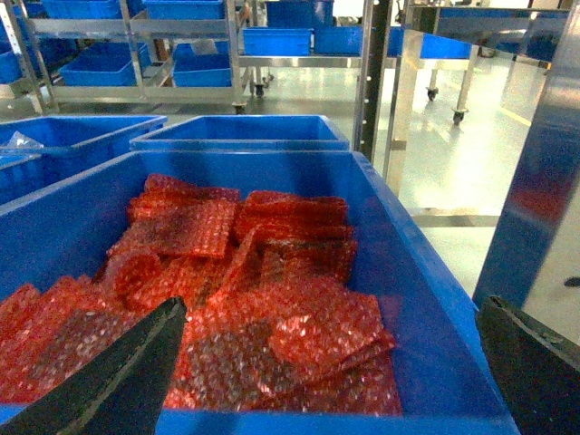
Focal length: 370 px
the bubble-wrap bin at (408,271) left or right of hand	right
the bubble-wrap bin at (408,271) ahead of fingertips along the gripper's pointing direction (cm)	11.5
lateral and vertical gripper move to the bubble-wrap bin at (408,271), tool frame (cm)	6.3 right; 7.5 down
